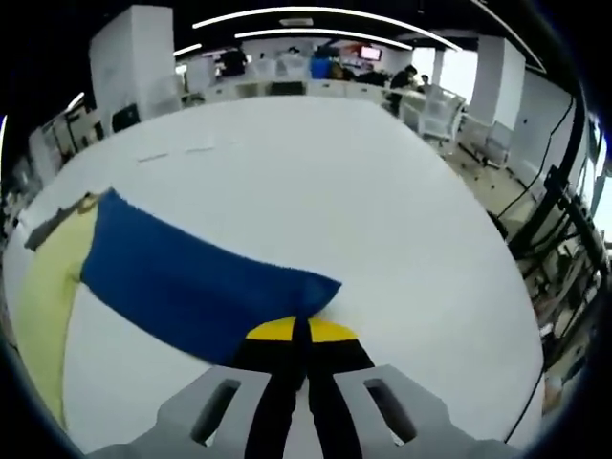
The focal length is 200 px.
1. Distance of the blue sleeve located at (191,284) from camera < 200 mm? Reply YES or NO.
YES
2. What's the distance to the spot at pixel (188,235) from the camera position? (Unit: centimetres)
approximately 18.9 cm
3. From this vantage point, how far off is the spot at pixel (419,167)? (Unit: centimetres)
approximately 31.0 cm
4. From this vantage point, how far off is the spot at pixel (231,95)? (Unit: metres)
approximately 1.777 m
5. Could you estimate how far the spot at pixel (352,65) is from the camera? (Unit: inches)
approximately 152.8 in
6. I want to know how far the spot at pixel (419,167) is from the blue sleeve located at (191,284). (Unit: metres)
approximately 0.380 m
